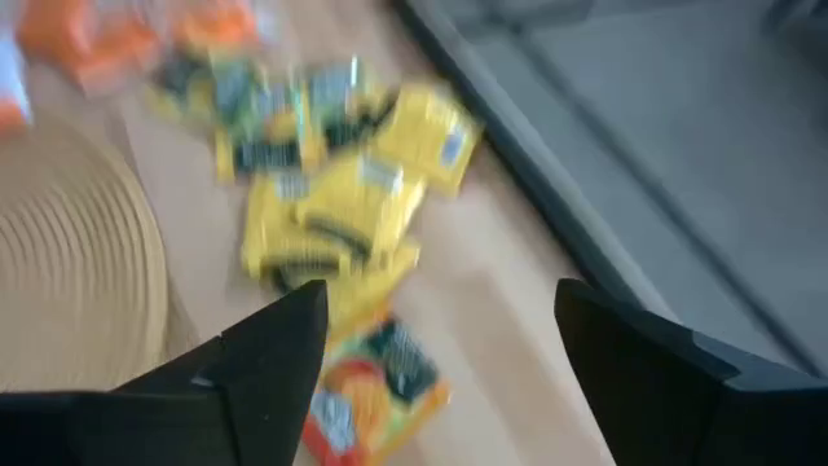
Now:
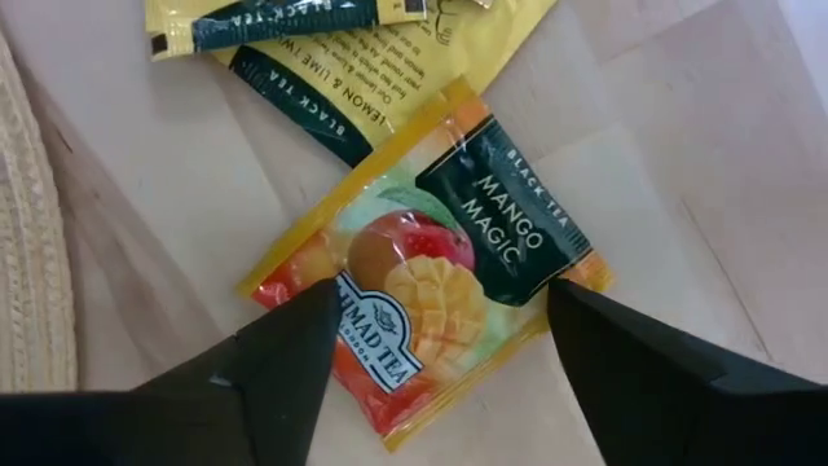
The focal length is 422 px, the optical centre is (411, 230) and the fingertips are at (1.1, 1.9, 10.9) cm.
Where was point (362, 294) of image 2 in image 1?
[328, 396]
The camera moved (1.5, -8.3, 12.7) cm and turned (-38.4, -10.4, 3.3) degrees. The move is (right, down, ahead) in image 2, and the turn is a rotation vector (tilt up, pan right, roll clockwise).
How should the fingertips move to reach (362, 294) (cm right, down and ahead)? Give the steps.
In image 1: (328, 396)
Lens distortion: small
Corrected for the turn = (328, 396) rotated by (38.4, 10.4, -3.3) degrees = (411, 103)
Shift in y = 103 - 294 = -191 px
Pixels from centre = 103 - 230 = -127 px
Depth = (focal length * move down - pixels from centre * move ahead) / shift = (422 * (-8.3) - (-127) * 12.7) / (-191) = (-3502.6 - (-1612.9)) / (-191) = -1889.7 / (-191) = 9.9 cm
Right of the camera = (x - centre x) * depth / focal length = (362 - 411) * 9.9 / 422 = -1.1 cm
Down from the camera = (y - centre y) * depth / focal length = (294 - 230) * 9.9 / 422 = 1.5 cm
Offset = (right, down, depth) - fingertips = (-1.1, 1.5, 9.9) - (1.1, 1.9, 10.9) = (-2.2, -0.4, -1.0) cm
Between the fingers? maybe
